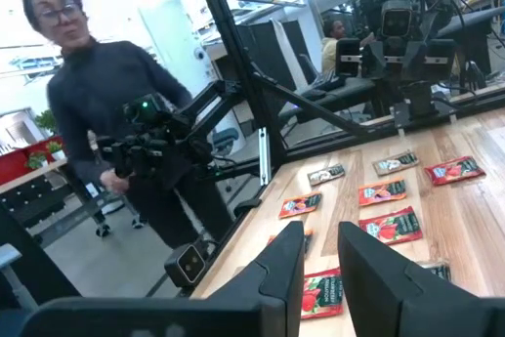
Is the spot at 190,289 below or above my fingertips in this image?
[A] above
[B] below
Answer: B
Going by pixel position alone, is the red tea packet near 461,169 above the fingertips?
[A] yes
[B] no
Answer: A
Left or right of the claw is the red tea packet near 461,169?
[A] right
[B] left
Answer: A
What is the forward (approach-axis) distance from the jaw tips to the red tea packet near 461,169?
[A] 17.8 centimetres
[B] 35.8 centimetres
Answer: B
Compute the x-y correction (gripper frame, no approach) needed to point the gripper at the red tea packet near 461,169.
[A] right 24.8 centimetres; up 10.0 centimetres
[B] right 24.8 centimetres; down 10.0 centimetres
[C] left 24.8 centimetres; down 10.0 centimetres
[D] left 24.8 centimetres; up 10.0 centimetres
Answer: B
